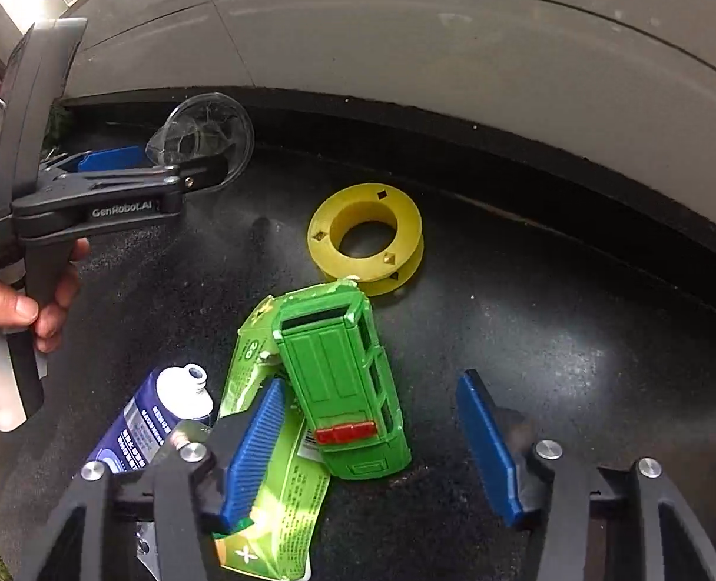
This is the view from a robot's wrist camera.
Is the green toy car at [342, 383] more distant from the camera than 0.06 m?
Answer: yes
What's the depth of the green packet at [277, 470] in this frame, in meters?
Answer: 0.125 m from the camera.
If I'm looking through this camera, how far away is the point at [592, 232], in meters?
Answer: Close to 0.155 m.
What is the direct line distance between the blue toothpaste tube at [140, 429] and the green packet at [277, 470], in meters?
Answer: Just about 0.096 m.
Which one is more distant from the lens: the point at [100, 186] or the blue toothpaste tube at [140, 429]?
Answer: The blue toothpaste tube at [140, 429], I'd say.
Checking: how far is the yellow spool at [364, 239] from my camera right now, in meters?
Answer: The yellow spool at [364, 239] sits about 0.193 m away.
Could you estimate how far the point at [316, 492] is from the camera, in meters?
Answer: 0.135 m from the camera.
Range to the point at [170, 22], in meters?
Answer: The camera is 0.176 m from the point at [170, 22].
